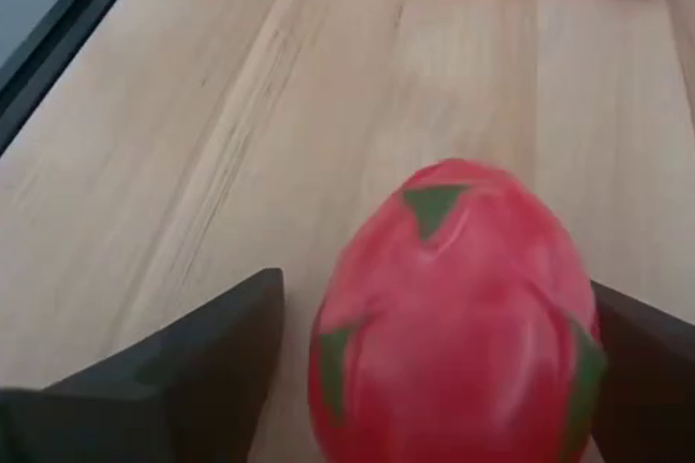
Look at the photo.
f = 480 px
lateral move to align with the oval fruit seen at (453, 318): Right 0.1 centimeters
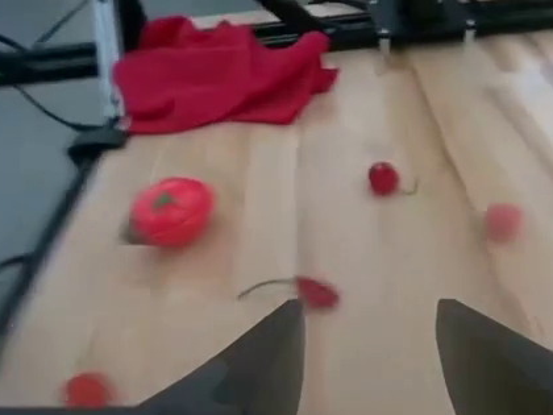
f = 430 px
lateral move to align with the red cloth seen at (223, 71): Left 13.2 centimeters
